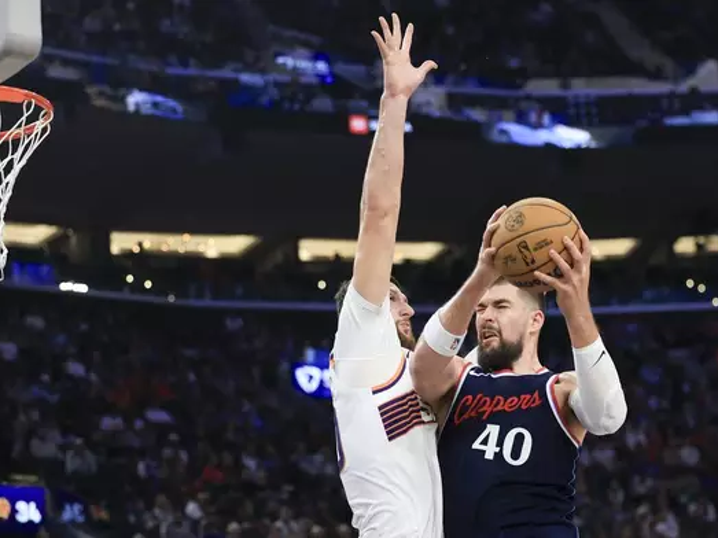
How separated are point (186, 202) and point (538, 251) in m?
30.5

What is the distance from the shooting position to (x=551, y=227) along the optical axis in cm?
786

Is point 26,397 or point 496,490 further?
point 26,397

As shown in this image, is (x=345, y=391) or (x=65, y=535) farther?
(x=65, y=535)

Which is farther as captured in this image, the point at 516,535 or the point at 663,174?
the point at 663,174

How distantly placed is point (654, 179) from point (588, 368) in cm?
3138

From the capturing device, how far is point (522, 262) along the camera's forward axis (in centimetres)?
791

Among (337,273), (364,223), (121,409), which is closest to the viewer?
(364,223)

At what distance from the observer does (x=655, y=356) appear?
3959cm

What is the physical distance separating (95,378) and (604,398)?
26984 millimetres

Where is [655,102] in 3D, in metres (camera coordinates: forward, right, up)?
(37.34, 4.11, 2.31)

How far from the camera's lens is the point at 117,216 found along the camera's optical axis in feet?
127

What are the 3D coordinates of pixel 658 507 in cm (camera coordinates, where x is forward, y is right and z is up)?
(3240, 360, -286)

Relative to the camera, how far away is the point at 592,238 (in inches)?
1696

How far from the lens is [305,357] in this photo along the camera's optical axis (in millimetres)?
39465

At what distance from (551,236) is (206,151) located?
27.5 meters

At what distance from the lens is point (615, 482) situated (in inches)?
1325

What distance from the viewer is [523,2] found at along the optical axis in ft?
135

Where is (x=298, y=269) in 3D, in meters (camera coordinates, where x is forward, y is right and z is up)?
(41.65, -0.93, -0.01)

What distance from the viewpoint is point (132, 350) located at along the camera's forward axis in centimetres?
3704

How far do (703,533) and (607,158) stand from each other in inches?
314

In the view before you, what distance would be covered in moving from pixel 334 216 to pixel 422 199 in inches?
57.1

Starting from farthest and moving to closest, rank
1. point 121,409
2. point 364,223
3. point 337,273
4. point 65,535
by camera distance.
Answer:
point 337,273 → point 121,409 → point 65,535 → point 364,223
